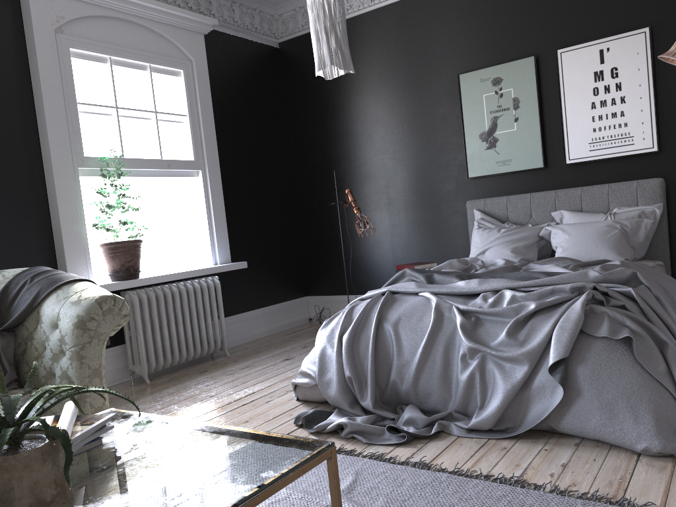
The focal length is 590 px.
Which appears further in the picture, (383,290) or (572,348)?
(383,290)

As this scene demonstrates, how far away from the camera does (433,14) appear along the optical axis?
612cm

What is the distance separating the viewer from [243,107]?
673 cm

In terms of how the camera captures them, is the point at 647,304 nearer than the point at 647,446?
No

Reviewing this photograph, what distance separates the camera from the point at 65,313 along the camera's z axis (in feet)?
10.8

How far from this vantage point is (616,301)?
310cm

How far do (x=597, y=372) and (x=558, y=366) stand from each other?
7.1 inches

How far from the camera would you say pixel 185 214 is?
20.9 ft

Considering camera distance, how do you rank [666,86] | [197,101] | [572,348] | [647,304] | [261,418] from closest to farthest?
[572,348] < [647,304] < [261,418] < [666,86] < [197,101]

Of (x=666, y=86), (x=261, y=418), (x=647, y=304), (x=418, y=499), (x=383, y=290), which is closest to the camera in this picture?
(x=418, y=499)

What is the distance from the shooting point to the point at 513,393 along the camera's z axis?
3035 millimetres

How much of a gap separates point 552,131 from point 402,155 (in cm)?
162

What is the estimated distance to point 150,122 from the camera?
18.3 ft

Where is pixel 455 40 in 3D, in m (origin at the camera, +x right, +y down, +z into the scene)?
(1.20, -2.31, 6.02)

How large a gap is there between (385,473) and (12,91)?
4.08 m

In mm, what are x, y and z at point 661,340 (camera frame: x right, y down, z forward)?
(1615, 375, 2926)

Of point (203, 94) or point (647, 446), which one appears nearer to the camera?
point (647, 446)

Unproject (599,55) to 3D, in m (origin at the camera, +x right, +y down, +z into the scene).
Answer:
(2.33, -1.88, 5.23)

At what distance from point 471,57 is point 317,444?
5.19m

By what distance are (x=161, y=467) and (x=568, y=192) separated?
15.6 feet

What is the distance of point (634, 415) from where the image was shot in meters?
2.69

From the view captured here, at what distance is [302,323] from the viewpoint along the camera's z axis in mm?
7347

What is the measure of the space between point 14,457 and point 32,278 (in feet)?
8.37
